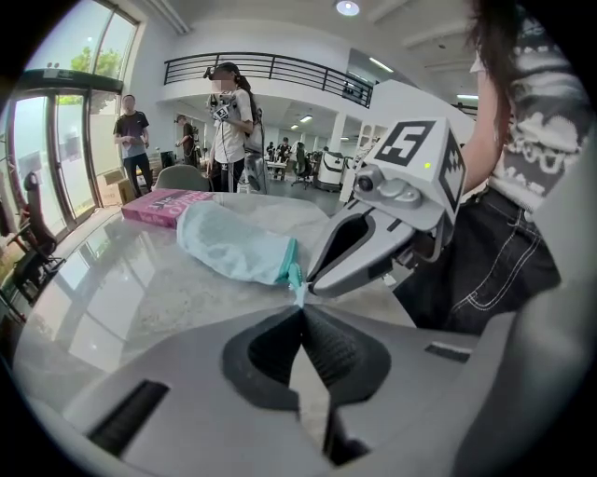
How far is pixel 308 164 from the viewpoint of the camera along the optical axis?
3.307 m

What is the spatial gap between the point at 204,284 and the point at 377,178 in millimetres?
239

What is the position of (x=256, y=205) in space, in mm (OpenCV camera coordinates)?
(-128, -92, 408)

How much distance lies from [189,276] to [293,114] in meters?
5.869

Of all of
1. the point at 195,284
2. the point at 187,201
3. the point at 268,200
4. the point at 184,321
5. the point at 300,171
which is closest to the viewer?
the point at 184,321

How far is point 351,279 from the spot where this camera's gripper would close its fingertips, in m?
0.041

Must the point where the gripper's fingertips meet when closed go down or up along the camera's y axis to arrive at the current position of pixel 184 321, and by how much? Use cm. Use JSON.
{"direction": "down", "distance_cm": 4.2}

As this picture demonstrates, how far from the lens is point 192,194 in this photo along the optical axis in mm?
332

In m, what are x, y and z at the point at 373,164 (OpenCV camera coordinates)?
(0.076, -0.074, 0.126)

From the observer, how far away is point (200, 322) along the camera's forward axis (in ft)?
0.390

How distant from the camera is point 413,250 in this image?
0.122 metres

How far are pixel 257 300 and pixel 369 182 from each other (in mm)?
182

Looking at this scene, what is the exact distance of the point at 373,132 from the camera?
235.9 centimetres

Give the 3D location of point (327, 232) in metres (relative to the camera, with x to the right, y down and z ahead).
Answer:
(0.033, -0.004, 0.161)

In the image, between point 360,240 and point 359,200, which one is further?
point 359,200

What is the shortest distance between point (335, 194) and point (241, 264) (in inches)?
141.25

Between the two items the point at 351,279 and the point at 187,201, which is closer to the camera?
the point at 351,279

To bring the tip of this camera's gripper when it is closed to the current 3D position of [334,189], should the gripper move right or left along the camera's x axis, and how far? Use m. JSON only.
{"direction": "right", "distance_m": 0.914}

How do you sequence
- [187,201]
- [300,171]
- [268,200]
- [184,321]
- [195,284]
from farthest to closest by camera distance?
[300,171]
[268,200]
[187,201]
[195,284]
[184,321]

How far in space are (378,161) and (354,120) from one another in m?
4.928

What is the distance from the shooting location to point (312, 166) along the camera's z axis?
11.599 ft

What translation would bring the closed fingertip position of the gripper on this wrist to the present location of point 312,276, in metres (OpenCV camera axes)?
(0.005, -0.012, 0.027)

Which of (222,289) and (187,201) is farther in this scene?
(187,201)

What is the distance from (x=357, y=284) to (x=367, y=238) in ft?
0.145

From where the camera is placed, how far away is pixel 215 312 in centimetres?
13.4

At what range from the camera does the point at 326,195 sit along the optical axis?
3.276m

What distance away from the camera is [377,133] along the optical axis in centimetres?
239.1
